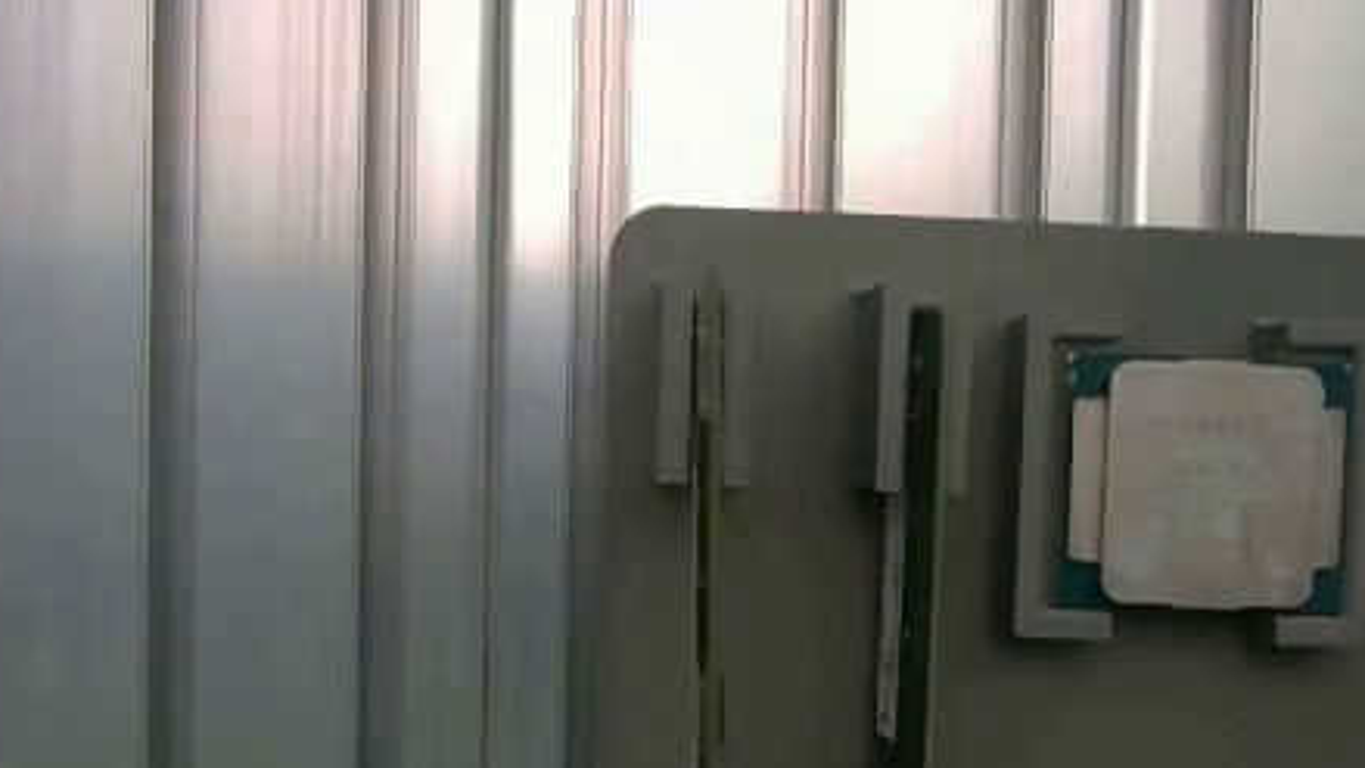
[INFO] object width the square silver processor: 4.9 cm
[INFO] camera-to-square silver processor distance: 21.4 cm
